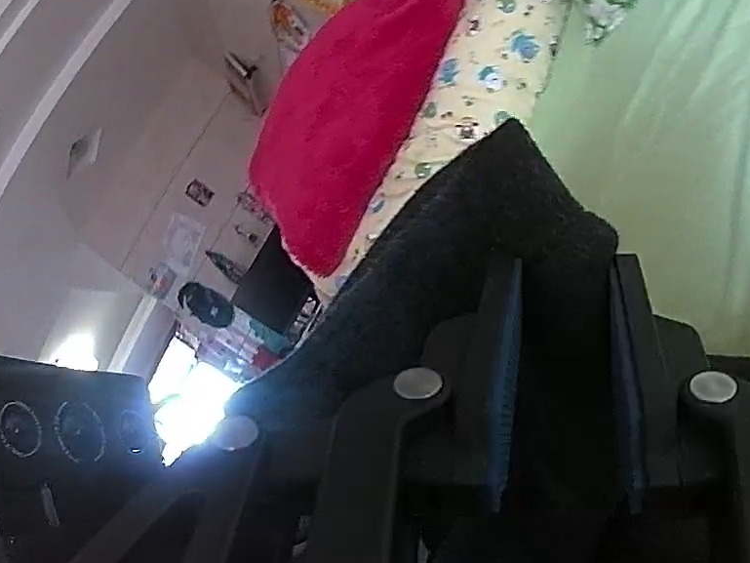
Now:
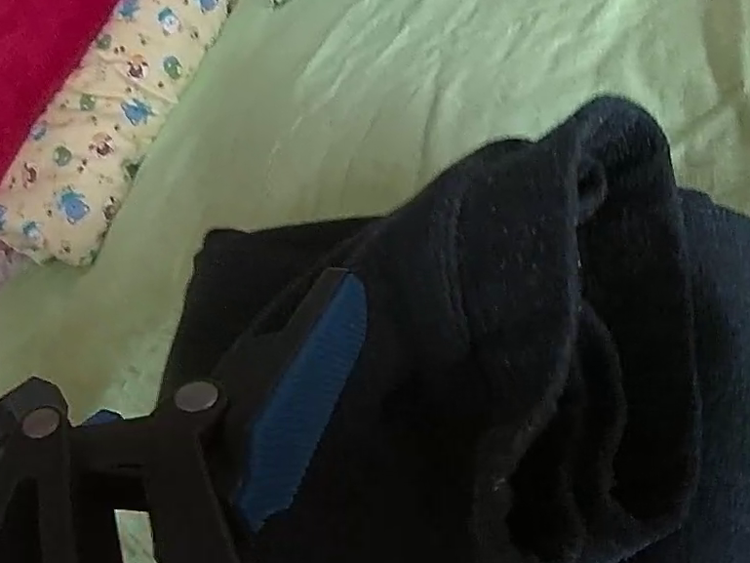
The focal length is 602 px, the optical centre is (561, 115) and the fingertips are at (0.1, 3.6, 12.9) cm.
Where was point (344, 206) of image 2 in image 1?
[659, 282]
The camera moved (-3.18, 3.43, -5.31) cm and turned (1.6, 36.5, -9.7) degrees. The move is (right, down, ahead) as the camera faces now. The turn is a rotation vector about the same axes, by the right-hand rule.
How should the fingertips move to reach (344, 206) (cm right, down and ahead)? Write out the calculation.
In image 1: (659, 282)
Lens distortion: too large to triangulate
Estimated depth ≈ 32.3 cm
Right of the camera ≈ -12.3 cm
Down from the camera ≈ 5.2 cm
From the fingertips = (right, down, depth) − fingertips = (-12.3, 5.2, 32.3) − (0.1, 3.6, 12.9) = (-12.4, 1.6, 19.4) cm
Between the fingers? no
